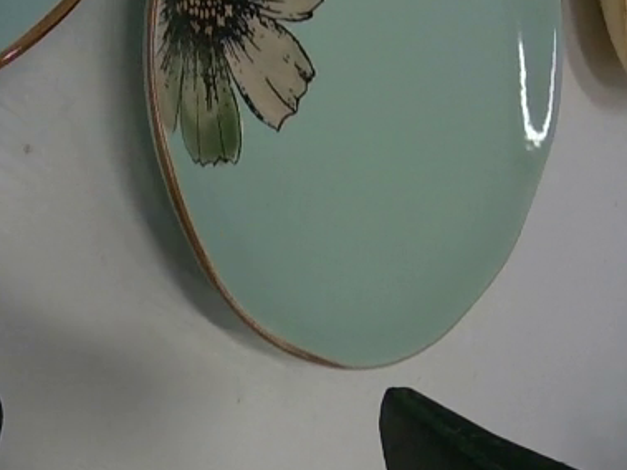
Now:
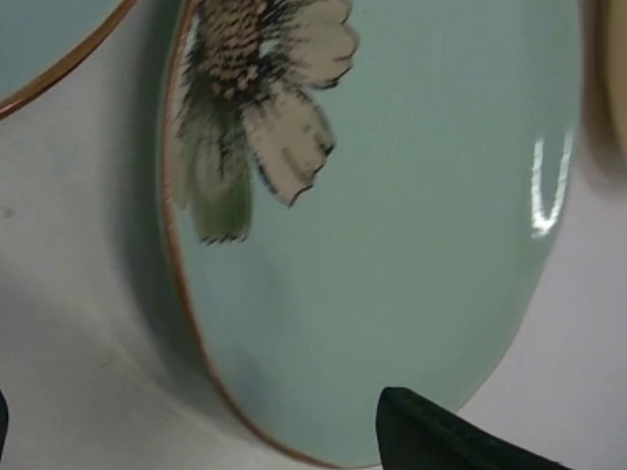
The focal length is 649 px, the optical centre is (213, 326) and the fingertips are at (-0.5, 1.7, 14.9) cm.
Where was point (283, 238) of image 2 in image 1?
[274, 159]
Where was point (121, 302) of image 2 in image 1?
[132, 224]
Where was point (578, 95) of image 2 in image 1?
[561, 8]
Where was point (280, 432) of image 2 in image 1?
[291, 337]
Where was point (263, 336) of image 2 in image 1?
[265, 251]
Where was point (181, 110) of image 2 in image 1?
[162, 45]
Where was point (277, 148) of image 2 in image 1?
[259, 77]
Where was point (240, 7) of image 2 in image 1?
out of view
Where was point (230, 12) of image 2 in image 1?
out of view
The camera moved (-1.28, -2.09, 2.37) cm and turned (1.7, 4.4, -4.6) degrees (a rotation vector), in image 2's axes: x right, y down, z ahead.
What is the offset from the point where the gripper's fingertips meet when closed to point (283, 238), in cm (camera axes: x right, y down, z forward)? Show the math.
Same point in image 1: (274, 159)
Lens distortion: small
Corrected for the turn = (274, 159) rotated by (-1.7, -4.4, 4.6) degrees = (236, 184)
Disparity in y = 184 − 238 = -54 px
Pixels from centre = 184 − 326 = -142 px
Depth = (focal length × move down − pixels from centre × move ahead) / disparity = (649 × (-2.09) − (-142) × 2.37) / (-54) = (-1356.41 − (-336.54)) / (-54) = -1019.87 / (-54) = 18.9 cm
Right of the camera = (x − centre x) × depth / focal length = (283 − 213) × 18.9 / 649 = 2.0 cm
Down from the camera = (y − centre y) × depth / focal length = (238 − 326) × 18.9 / 649 = -2.6 cm
From the fingertips = (right, down, depth) − fingertips = (2.0, -2.6, 18.9) − (-0.5, 1.7, 14.9) = (2.5, -4.3, 4.0) cm
Between the fingers? no
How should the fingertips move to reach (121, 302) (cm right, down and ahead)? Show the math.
Same point in image 1: (132, 224)
Lens distortion: small
Corrected for the turn = (132, 224) rotated by (-1.7, -4.4, 4.6) degrees = (89, 234)
Disparity in y = 234 − 302 = -68 px
Pixels from centre = 234 − 326 = -92 px
Depth = (focal length × move down − pixels from centre × move ahead) / disparity = (649 × (-2.09) − (-92) × 2.37) / (-68) = (-1356.41 − (-218.04)) / (-68) = -1138.37 / (-68) = 16.7 cm
Right of the camera = (x − centre x) × depth / focal length = (121 − 213) × 16.7 / 649 = -2.4 cm
Down from the camera = (y − centre y) × depth / focal length = (302 − 326) × 16.7 / 649 = -0.6 cm
From the fingertips = (right, down, depth) − fingertips = (-2.4, -0.6, 16.7) − (-0.5, 1.7, 14.9) = (-1.9, -2.3, 1.8) cm
Between the fingers? no
